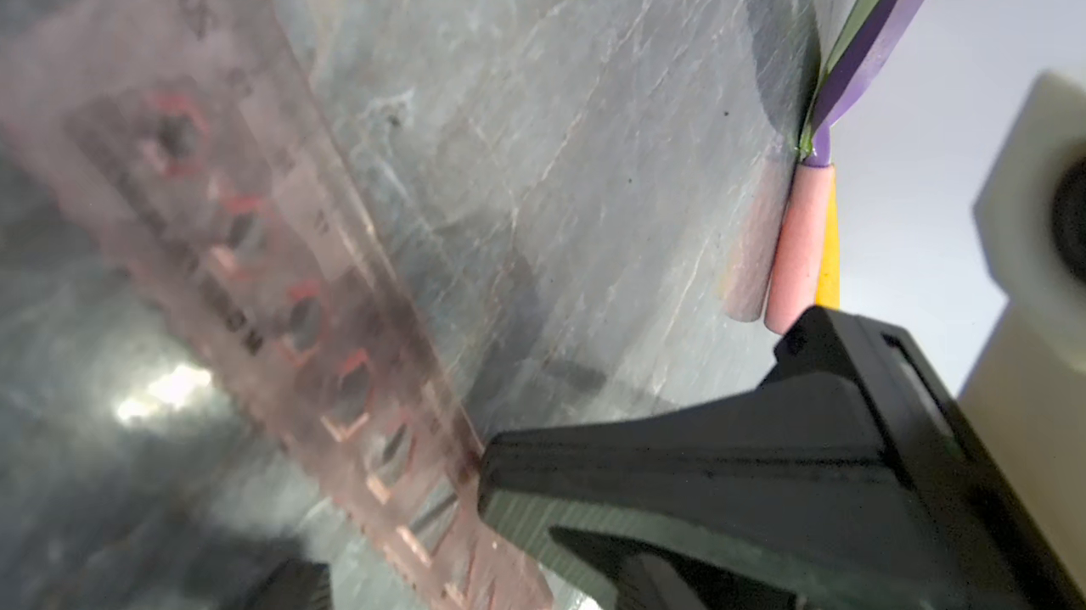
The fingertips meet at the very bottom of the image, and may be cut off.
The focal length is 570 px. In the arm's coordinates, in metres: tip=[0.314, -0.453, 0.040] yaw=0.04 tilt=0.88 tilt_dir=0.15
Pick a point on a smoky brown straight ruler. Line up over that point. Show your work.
Smoky brown straight ruler: pixel (153, 108)
Going straight down, the gripper lands at: (375, 523)
Gap right in the image ≈ -0.027 m
Gap up in the image ≈ 0.075 m
Image right, in the arm's axes = (cos(yaw), sin(yaw)) = (cos(0.04), sin(0.04)) = (0.999, 0.040)
Image up, in the arm's axes = (-sin(yaw), cos(yaw)) = (-0.040, 0.999)
Move = gap right · image right + gap up · image up = -0.027 · (0.999, 0.040) + 0.075 · (-0.040, 0.999) = (-0.030, 0.074) m
New position = tip + move = (0.314, -0.453) + (-0.030, 0.074) = (0.284, -0.379) m
Length of the move = √((-0.030)² + 0.074²) = 0.080 m
Lined up before moving (within 0.02 m)? 0.080 ≥ 0.02, so no
